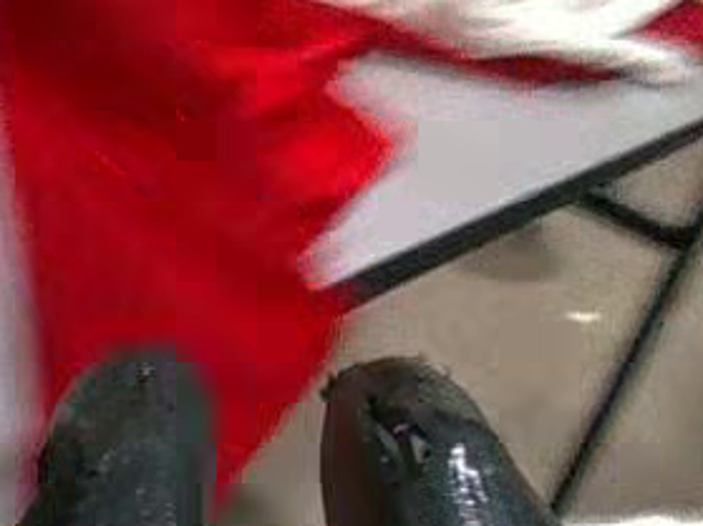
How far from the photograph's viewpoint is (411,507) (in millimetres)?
71

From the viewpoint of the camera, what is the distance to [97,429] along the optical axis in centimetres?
7.6

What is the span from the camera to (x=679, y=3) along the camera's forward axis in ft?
2.287

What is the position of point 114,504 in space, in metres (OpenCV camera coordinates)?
(-0.016, 0.016, 0.067)

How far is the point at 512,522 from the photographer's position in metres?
0.070

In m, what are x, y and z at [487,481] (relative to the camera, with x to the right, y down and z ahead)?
(0.009, 0.015, 0.073)

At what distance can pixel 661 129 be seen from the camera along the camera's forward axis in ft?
1.707

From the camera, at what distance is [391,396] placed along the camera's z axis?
82 millimetres

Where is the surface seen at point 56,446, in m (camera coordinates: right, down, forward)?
(-0.022, 0.014, 0.075)

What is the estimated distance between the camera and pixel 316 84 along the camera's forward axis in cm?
39.4

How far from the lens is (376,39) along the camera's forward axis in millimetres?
508

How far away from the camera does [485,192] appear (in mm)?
408
